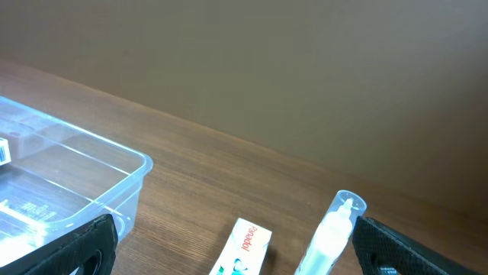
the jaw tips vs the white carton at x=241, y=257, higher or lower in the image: higher
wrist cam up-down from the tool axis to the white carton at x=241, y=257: 17.4 cm down
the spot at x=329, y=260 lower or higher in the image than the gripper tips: lower
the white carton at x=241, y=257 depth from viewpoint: 28.6 cm
